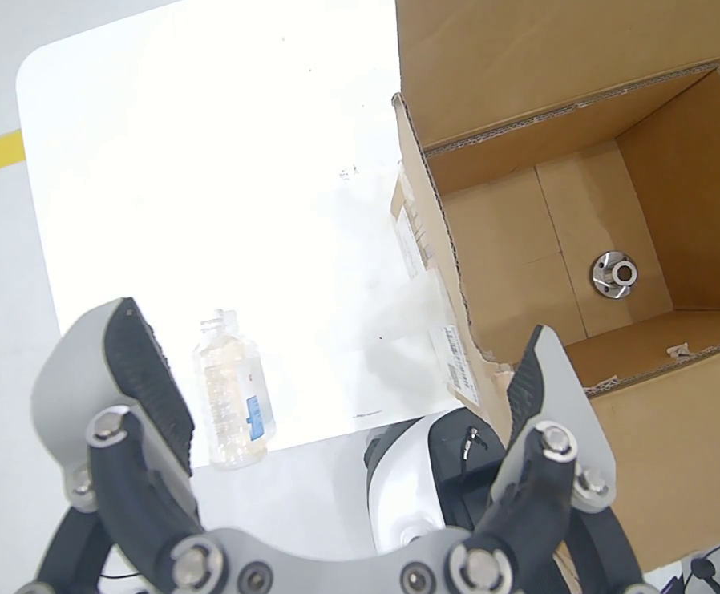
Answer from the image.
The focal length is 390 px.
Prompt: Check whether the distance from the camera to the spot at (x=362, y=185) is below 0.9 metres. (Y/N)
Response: Y.

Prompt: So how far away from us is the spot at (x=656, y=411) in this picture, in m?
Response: 0.296 metres.

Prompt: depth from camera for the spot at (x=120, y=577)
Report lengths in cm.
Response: 101.1 centimetres.

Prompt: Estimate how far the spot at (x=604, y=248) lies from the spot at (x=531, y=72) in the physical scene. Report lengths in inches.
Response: 10.8 inches.

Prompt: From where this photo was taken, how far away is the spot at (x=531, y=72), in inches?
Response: 11.3 inches.

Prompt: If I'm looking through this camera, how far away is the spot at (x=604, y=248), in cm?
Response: 47.4 centimetres.

